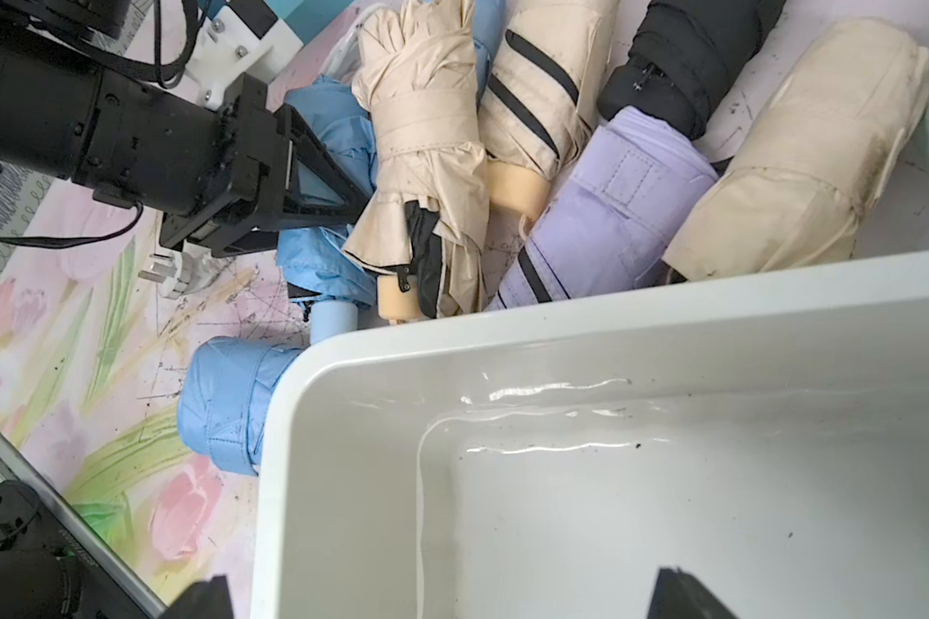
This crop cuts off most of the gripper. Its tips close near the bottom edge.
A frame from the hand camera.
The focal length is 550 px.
What's the lateral misalignment of the beige umbrella at (x=423, y=155) relative to the jaws (m)? Left: 0.008m
What advance is still needed to bring the fingertips level with the beige umbrella at (x=423, y=155) (m)? 0.235m
How much should the hand move up or down, in its own frame, to line up with the beige umbrella at (x=423, y=155) (m)? Up: 0.018m
